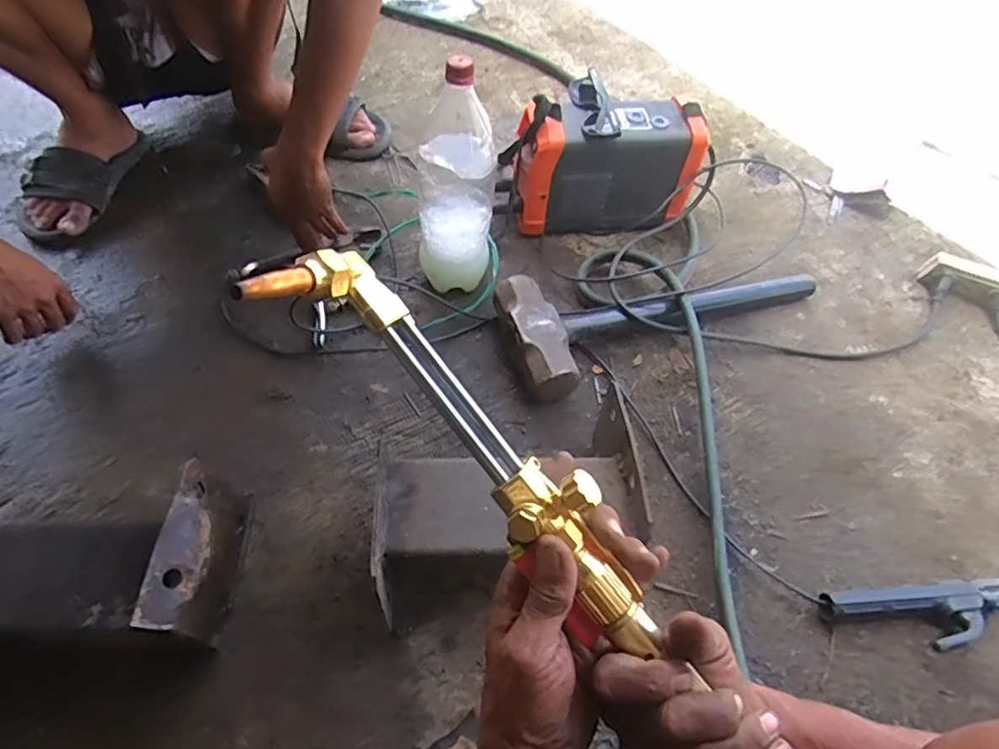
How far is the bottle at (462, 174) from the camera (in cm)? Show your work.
Endpoints: (456, 54), (456, 289)
True size: about 28.4 cm
Size in pixels = 289 - 54 = 235 px
Focal length: about 610 px
Distance from the camera = focal length * true size / size in pixels = 610 * 28.4 / 235 = 73.7 cm
